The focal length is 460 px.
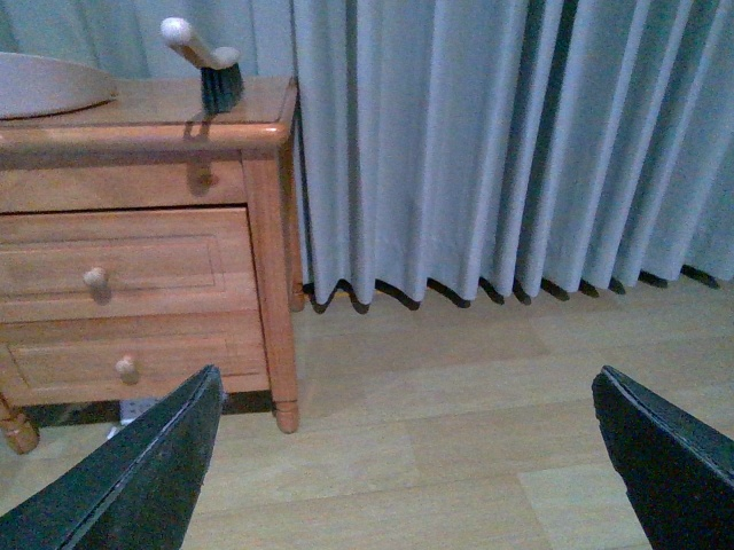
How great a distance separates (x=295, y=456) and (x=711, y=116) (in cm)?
96.4

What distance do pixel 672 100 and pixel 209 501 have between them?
1038 millimetres

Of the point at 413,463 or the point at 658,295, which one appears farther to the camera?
the point at 658,295

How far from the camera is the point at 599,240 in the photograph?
3.069 feet

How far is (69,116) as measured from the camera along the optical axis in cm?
51.6

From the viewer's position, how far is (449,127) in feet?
2.81

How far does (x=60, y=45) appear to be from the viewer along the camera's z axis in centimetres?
71.5

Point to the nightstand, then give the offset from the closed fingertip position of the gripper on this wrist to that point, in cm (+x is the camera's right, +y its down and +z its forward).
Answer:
(138,276), offset (-29.1, -2.7, 46.2)

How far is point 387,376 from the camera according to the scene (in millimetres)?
896

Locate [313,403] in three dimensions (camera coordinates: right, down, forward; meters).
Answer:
(-0.096, 0.224, 0.827)

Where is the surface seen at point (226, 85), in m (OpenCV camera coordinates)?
(-0.197, -0.274, 0.637)

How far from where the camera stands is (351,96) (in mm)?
803

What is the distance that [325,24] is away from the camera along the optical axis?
74.8 centimetres

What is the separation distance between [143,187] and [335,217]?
16.88 inches

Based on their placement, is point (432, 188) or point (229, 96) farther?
point (432, 188)

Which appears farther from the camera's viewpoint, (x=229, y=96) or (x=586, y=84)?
(x=586, y=84)

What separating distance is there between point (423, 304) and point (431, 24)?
0.59 metres

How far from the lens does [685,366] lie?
921 millimetres
